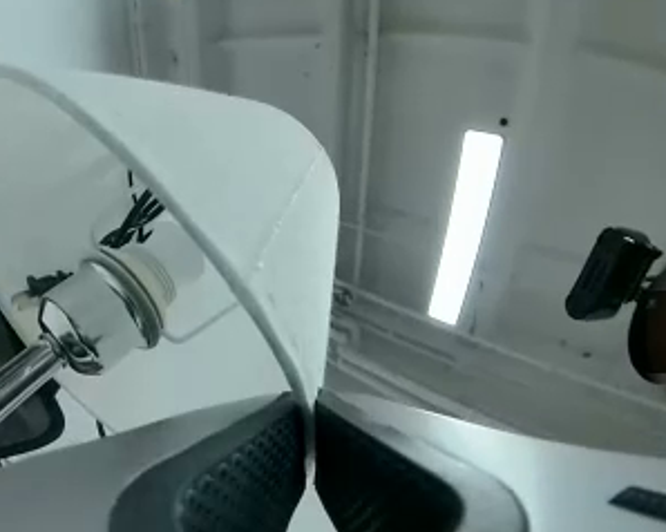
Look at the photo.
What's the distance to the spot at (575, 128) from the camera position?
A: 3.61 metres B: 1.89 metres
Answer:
B
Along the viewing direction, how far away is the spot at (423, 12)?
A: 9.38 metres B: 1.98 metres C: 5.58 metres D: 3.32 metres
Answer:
B
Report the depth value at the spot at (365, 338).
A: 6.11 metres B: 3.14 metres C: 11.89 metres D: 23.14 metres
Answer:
B
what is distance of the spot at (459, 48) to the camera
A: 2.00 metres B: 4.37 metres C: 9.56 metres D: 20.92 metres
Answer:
A
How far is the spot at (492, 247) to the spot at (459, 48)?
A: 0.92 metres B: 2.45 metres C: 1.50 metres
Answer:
C
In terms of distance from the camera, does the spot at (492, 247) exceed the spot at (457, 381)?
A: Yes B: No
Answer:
B
